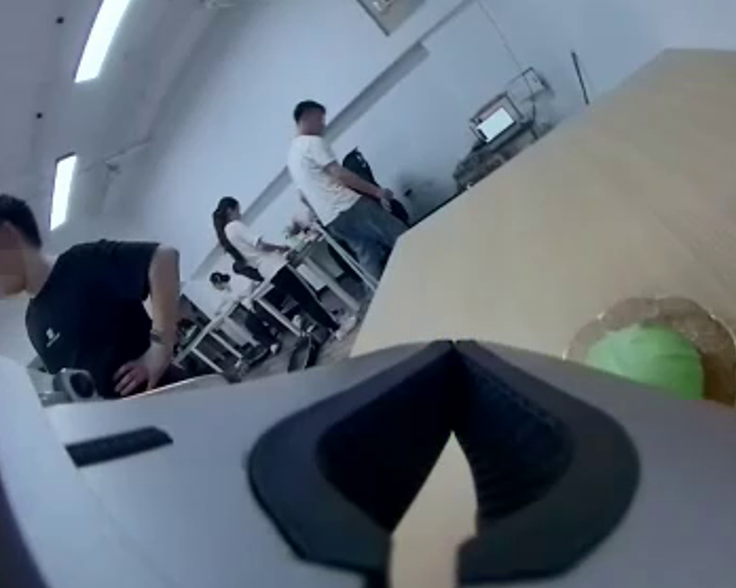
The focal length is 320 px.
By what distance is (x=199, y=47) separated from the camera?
8.847ft

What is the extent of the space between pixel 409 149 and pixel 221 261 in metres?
3.24

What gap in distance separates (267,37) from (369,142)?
1.48 m

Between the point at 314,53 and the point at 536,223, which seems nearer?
the point at 536,223

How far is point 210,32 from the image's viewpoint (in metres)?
2.56

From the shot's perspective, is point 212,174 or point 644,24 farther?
point 212,174

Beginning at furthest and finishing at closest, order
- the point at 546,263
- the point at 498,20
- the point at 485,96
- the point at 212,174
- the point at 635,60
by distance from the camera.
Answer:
the point at 212,174
the point at 485,96
the point at 498,20
the point at 635,60
the point at 546,263

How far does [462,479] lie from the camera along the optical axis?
1.037 feet

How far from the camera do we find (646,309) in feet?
0.80

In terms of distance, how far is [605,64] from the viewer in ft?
2.84

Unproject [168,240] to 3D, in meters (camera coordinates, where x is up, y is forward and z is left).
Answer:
(0.666, 4.809, 3.133)

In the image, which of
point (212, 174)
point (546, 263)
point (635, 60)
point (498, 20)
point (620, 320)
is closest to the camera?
point (620, 320)

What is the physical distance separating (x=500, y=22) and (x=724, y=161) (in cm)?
263.3

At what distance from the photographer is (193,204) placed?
413.7 cm

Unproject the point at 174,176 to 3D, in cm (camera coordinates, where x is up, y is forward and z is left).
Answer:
(138.1, 394.6, 265.1)

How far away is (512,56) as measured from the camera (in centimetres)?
196.2

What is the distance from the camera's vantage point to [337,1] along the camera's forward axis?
2085 mm

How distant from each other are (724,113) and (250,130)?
12.397 ft

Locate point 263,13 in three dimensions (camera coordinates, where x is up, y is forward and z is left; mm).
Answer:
(2527, 2312, 1181)

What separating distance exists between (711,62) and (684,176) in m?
0.38

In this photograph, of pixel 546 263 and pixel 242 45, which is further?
pixel 242 45

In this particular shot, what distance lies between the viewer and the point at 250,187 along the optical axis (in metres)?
3.66

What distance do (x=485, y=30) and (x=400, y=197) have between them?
185.1cm
